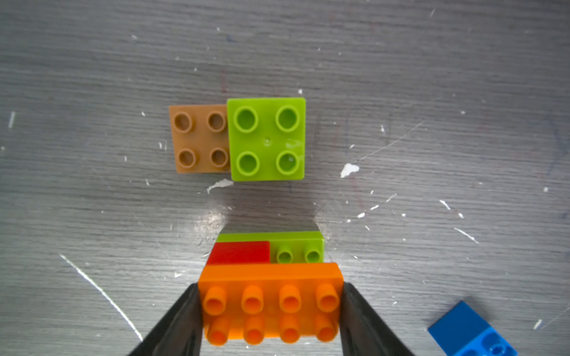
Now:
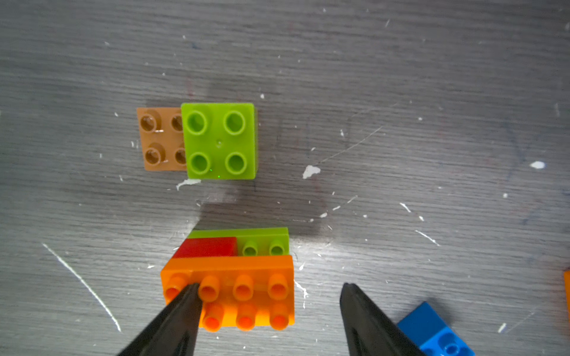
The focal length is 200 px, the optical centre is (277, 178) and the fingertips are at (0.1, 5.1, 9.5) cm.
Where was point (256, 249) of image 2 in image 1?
[291, 255]
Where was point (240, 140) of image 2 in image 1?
[292, 137]
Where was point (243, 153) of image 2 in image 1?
[295, 152]
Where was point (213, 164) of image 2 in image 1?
[261, 164]
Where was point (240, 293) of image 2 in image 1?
[288, 305]
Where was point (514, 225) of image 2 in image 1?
[553, 220]
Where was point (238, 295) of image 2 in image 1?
[285, 307]
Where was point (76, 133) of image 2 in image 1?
[99, 135]
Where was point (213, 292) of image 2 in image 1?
[257, 304]
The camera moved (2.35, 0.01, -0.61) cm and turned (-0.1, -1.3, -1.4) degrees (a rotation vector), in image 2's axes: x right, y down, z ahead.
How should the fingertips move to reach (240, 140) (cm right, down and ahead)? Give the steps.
Same point in image 1: (292, 137)
Lens distortion: small
Without the rotation = (292, 137) rotated by (0.1, 1.3, 1.4) degrees = (298, 137)
Disparity in x = 298 - 240 = 58 px
Pixels from centre = 298 - 277 = 21 px
Depth = (focal length * move right - pixels from centre * move ahead) / disparity = (200 * 2.35 - 21 * (-0.61)) / 58 = (470 - (-12.81)) / 58 = 482.81 / 58 = 8.3 cm
Right of the camera = (x - centre x) * depth / focal length = (240 - 277) * 8.3 / 200 = -1.5 cm
Down from the camera = (y - centre y) * depth / focal length = (140 - 178) * 8.3 / 200 = -1.6 cm
From the fingertips = (right, down, depth) - fingertips = (-1.5, -1.6, 8.3) - (0.1, 5.1, 9.5) = (-1.6, -6.7, -1.2) cm
Between the fingers? no
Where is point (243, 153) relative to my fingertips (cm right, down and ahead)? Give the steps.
Same point in image 1: (295, 152)
Lens distortion: small
Without the rotation = (295, 152) rotated by (0.1, 1.3, 1.4) degrees = (300, 152)
Disparity in x = 300 - 243 = 57 px
Pixels from centre = 300 - 277 = 23 px
Depth = (focal length * move right - pixels from centre * move ahead) / disparity = (200 * 2.35 - 23 * (-0.61)) / 57 = (470 - (-14.03)) / 57 = 484.03 / 57 = 8.5 cm
Right of the camera = (x - centre x) * depth / focal length = (243 - 277) * 8.5 / 200 = -1.4 cm
Down from the camera = (y - centre y) * depth / focal length = (153 - 178) * 8.5 / 200 = -1.1 cm
From the fingertips = (right, down, depth) - fingertips = (-1.4, -1.1, 8.5) - (0.1, 5.1, 9.5) = (-1.5, -6.2, -1.0) cm
Between the fingers? no
